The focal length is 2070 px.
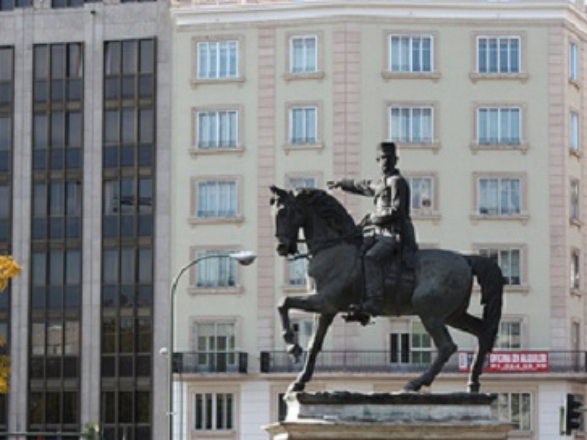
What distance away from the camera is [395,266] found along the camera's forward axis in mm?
32228

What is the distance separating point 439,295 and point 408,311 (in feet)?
1.84

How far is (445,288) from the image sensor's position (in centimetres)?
3225

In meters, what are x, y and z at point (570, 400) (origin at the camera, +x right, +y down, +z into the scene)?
(9.42, 6.14, 70.21)

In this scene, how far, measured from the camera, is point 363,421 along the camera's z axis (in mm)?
30970

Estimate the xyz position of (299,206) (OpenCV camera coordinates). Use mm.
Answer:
(101, -214, 32225)

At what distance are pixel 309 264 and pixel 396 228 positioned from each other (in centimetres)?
147

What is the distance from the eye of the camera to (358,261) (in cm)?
3202

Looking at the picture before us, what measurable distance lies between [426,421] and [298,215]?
381 centimetres

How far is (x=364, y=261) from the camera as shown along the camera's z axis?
32.0m

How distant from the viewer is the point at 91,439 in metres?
64.4

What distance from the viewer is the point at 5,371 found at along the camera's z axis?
6335cm

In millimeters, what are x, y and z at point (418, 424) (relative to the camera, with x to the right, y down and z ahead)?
(1858, 3053, 30789)

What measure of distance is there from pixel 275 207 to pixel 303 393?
3031 mm

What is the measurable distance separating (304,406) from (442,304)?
287 cm

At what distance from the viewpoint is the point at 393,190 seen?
1266 inches

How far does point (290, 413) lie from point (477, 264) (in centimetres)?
386

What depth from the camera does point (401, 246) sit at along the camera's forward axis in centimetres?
3226
